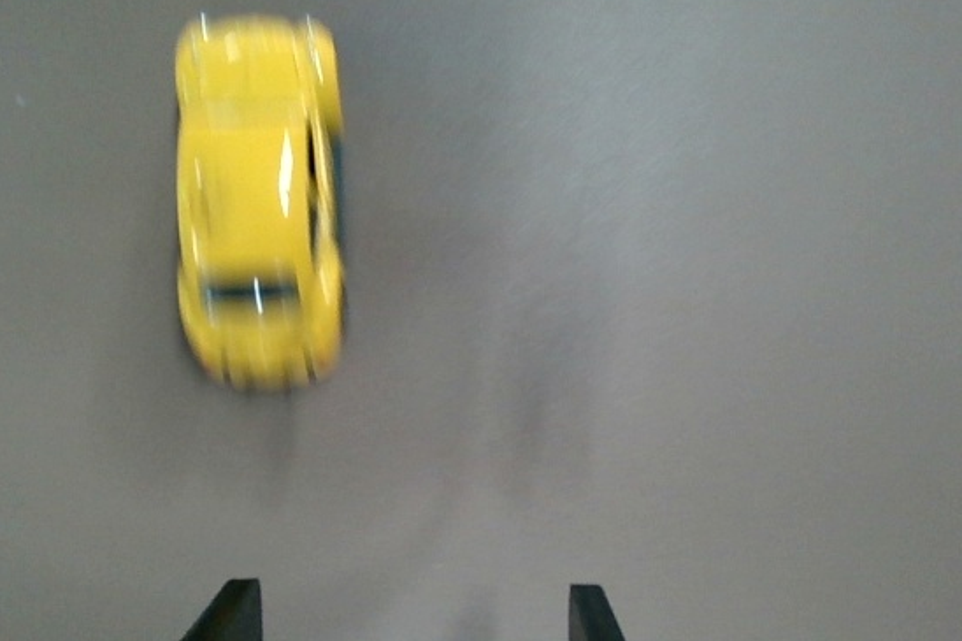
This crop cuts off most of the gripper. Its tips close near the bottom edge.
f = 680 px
Q: How far forward, along the gripper's axis, is the yellow beetle car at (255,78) from the tips of the jaws? Reply in plain English.
A: To be level with the yellow beetle car, the gripper must still advance 3.6 cm.
Q: Across and up/down, how far is the yellow beetle car from where the TCP is pointing? Reply in plain English.
A: The lateral and vertical move bringing the gripper in line with the yellow beetle car is 4.6 cm left and 13.4 cm up.
